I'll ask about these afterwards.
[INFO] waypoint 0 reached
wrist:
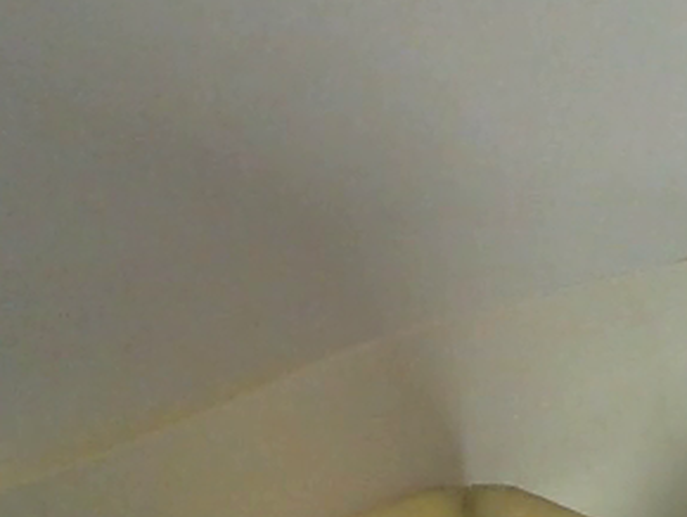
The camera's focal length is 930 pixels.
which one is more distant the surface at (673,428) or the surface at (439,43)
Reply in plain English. It's the surface at (673,428).
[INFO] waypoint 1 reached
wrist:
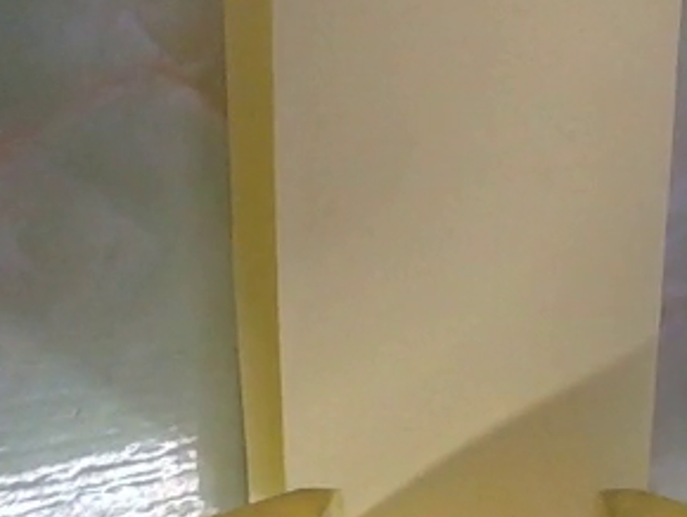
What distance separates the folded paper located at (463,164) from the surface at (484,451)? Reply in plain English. About 50 millimetres.
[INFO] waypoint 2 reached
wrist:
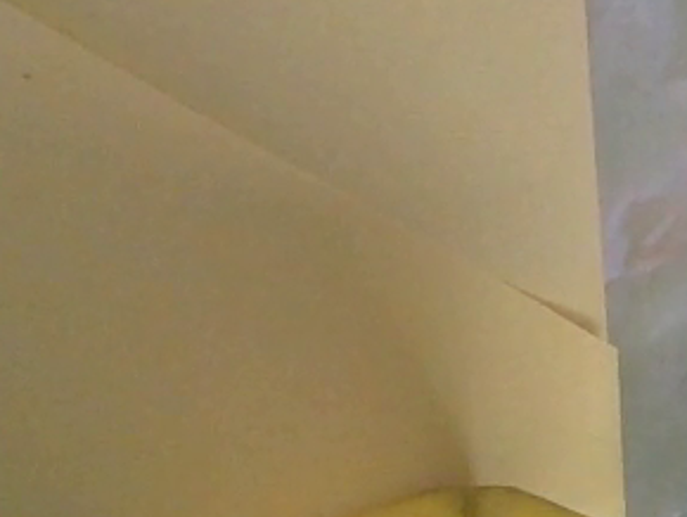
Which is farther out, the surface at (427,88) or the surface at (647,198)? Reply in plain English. The farther one is the surface at (647,198).
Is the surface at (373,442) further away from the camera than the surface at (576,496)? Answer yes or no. no
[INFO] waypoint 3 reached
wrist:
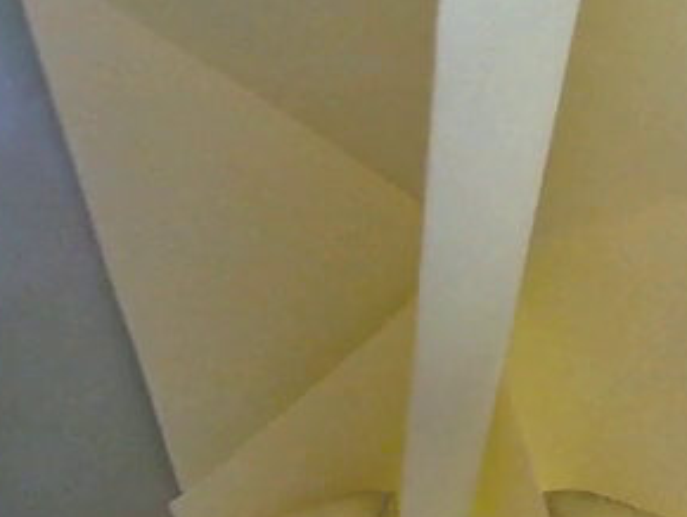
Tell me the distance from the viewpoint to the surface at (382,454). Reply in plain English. Close to 84 millimetres.
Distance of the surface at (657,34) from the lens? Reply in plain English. About 65 millimetres from the camera.
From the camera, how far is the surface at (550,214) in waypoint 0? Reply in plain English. Looks like 90 millimetres.
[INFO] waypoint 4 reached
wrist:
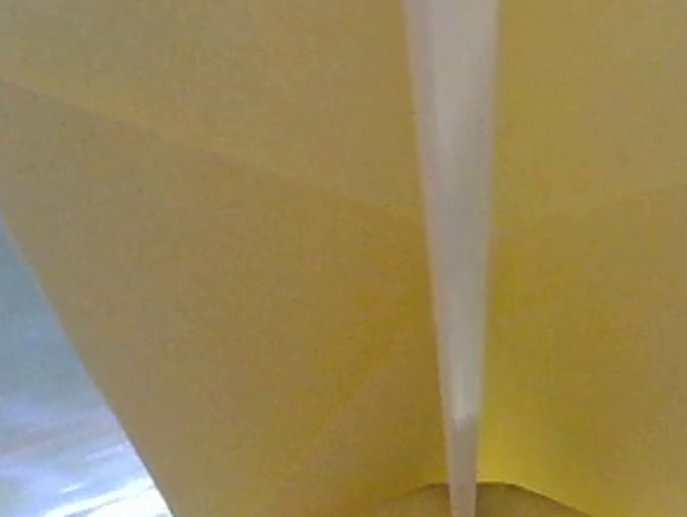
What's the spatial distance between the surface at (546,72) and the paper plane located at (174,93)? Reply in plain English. Looks like 33 millimetres.
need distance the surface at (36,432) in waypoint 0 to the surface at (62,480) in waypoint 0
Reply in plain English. They're about 5 millimetres apart.
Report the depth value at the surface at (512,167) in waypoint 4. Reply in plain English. Estimated at 81 millimetres.
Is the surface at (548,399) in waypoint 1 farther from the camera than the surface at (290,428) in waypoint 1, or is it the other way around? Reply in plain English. The surface at (548,399) in waypoint 1 is further.
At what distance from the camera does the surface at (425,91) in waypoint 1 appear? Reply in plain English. Roughly 140 millimetres.
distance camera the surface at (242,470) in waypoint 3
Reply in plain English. The camera is 87 millimetres from the surface at (242,470) in waypoint 3.
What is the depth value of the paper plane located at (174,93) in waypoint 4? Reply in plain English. The paper plane located at (174,93) in waypoint 4 sits about 84 millimetres away.
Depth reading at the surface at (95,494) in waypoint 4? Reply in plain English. 130 millimetres or so.
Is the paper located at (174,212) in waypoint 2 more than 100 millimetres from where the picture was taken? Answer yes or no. no
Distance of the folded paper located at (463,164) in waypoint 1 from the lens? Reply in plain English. Estimated at 146 millimetres.
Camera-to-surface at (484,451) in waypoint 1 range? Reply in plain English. Somewhere near 161 millimetres.
